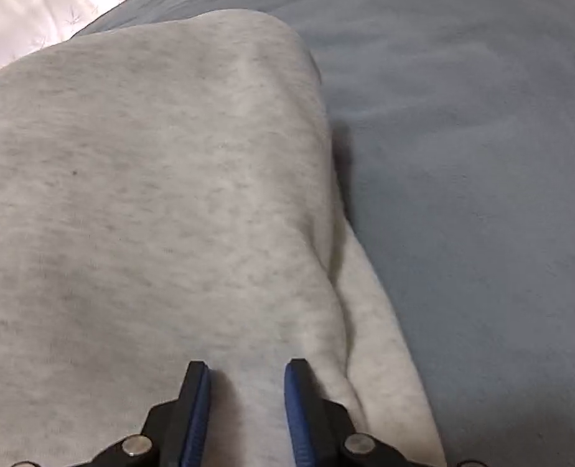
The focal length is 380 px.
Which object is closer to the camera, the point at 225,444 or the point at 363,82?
the point at 225,444

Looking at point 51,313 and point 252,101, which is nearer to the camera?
point 51,313

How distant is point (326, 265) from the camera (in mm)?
145

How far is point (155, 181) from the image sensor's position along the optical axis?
142mm

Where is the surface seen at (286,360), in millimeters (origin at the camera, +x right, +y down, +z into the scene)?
(0, 42, 122)

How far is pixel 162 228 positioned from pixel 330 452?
0.096 meters

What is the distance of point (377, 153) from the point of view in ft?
0.675

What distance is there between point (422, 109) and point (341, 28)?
16.9 centimetres

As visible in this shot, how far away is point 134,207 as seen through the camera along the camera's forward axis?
13.4 cm

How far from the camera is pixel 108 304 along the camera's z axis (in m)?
0.115

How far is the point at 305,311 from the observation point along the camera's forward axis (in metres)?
0.128

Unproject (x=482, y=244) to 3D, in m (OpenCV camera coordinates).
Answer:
(0.085, 0.003, 0.150)

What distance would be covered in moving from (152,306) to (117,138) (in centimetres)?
7.5

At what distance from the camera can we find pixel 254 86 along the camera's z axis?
16.3 cm

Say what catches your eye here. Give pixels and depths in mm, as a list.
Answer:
- grey garment (124, 194): 135 mm
- blue bedspread (528, 194): 158 mm

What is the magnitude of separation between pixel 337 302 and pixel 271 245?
31 millimetres

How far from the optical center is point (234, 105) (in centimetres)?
16.1

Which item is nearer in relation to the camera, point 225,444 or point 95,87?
point 225,444
